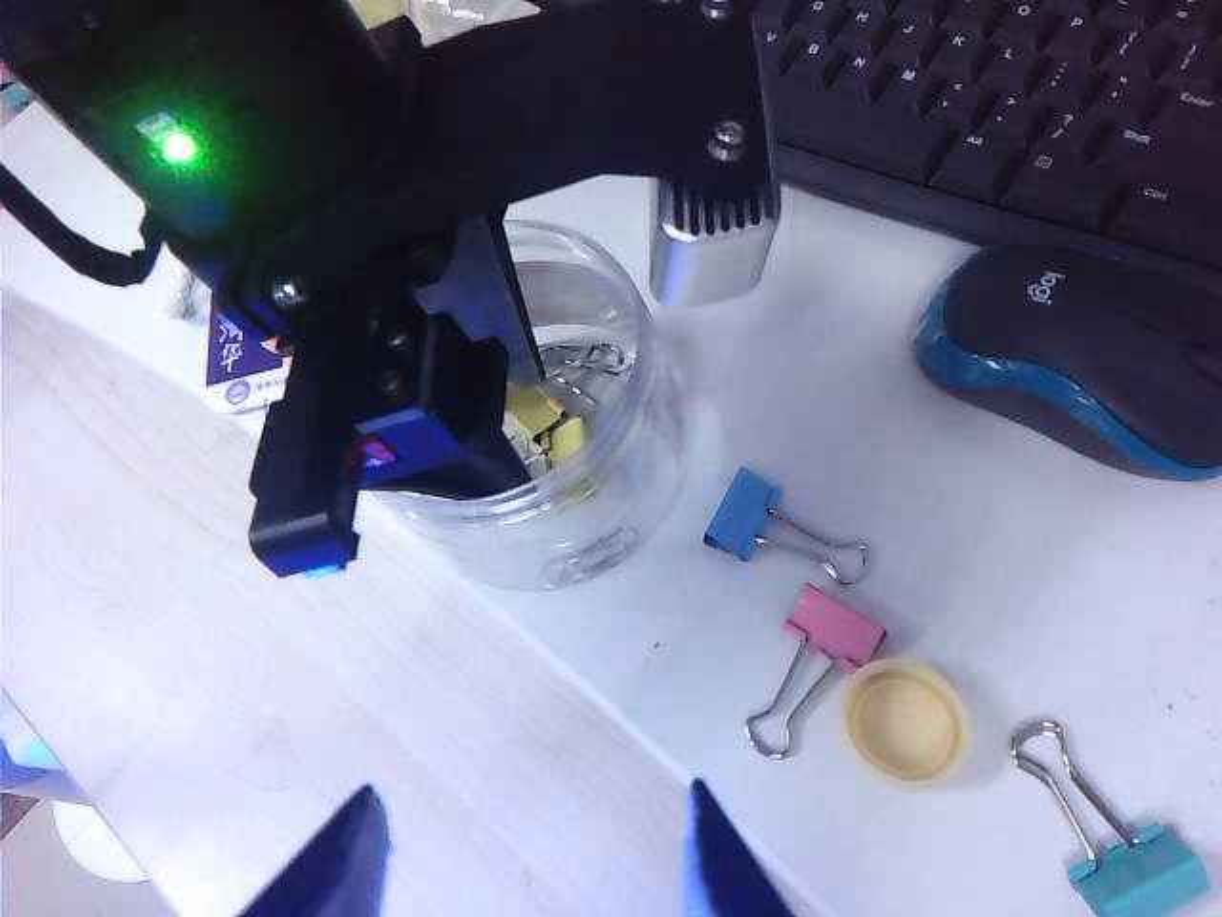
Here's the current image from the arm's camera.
Prompt: In this picture, how far from the camera is the blue binder clip at pixel (749, 507)? A rough figure will do.
Response: 272 mm

Prompt: I'd like to know the width of the round yellowish cap. A rough figure will do.
Response: 31 mm

Prompt: Tell me the distance from the viewpoint to the round yellowish cap. A rough figure will do.
Response: 238 mm

Prompt: Estimate how far from the lens the pink binder clip at pixel (850, 639) is. A rough figure will do.
Response: 247 mm

